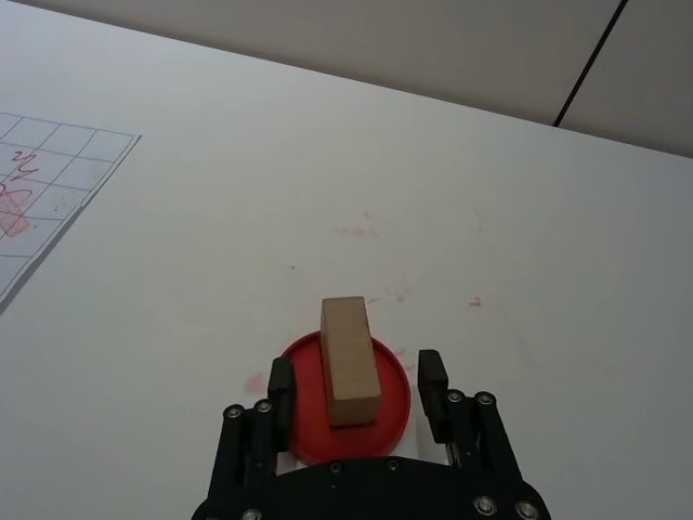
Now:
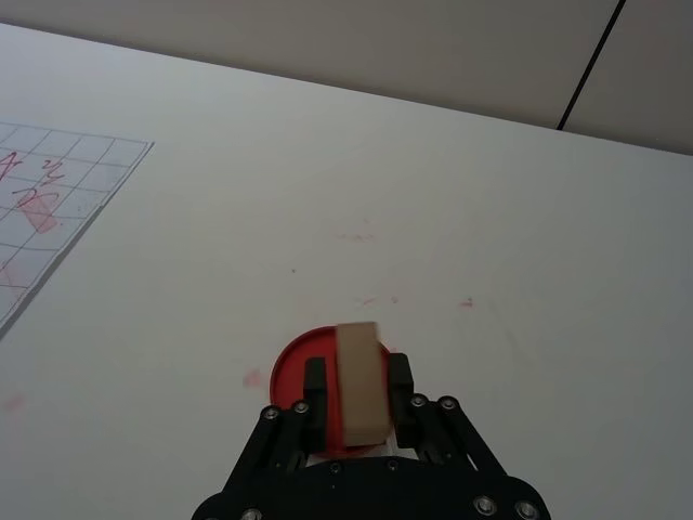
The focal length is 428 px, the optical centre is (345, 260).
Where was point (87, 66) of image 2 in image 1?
[61, 52]
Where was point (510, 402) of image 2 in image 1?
[526, 408]
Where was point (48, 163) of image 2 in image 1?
[19, 154]
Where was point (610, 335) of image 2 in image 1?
[620, 335]
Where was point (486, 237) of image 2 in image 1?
[491, 235]
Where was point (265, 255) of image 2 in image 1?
[262, 255]
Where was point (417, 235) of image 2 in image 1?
[420, 233]
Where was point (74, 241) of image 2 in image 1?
[52, 241]
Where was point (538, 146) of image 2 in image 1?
[537, 142]
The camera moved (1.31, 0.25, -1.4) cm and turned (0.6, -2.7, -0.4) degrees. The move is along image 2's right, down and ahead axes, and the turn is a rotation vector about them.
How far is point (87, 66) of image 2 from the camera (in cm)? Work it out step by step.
Match in image 1: (61, 52)
Lens distortion: small
Corrected for the turn = (61, 52) rotated by (-0.6, 2.7, 0.4) degrees = (92, 62)
Parallax in x = 92 - 87 = 5 px, too small to triangulate
Depth by eye ≈ 38.4 cm
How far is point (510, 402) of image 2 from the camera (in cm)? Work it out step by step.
Match in image 1: (526, 408)
Lens distortion: small
Corrected for the turn = (526, 408) rotated by (-0.6, 2.7, 0.4) degrees = (550, 418)
Parallax in x = 550 - 510 = 40 px
Pixels from centre = 550 - 345 = 205 px
Depth = (focal length × move right - pixels from centre × move ahead) / parallax = (428 × 1.31 - 205 × (-1.4)) / 40 = (560.68 - (-287)) / 40 = 847.68 / 40 = 21.2 cm
